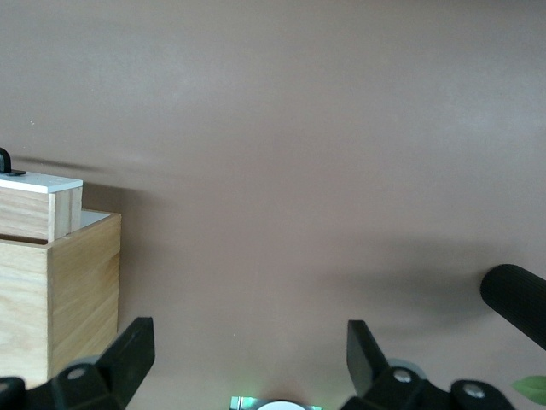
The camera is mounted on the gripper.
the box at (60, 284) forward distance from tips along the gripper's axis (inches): 10.9
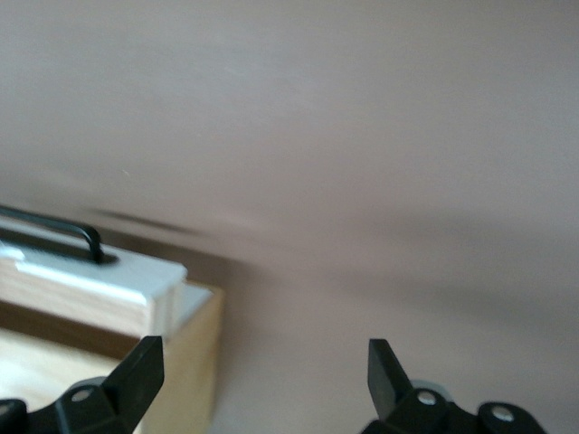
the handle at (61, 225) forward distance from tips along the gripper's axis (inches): 8.0
